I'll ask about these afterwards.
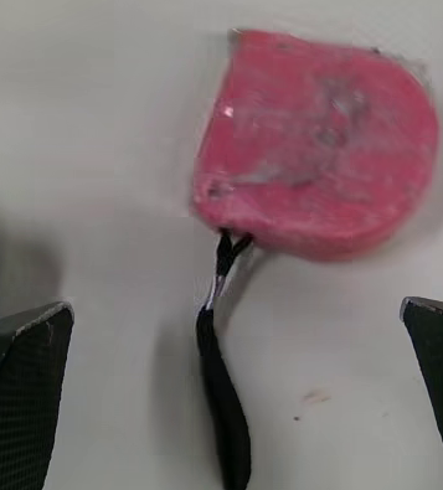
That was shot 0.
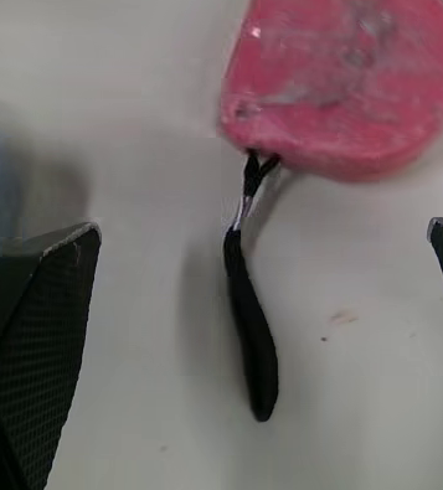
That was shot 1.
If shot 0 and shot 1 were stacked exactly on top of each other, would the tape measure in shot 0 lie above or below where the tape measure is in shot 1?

Below.

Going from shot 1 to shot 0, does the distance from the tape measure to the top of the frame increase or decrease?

Increase.

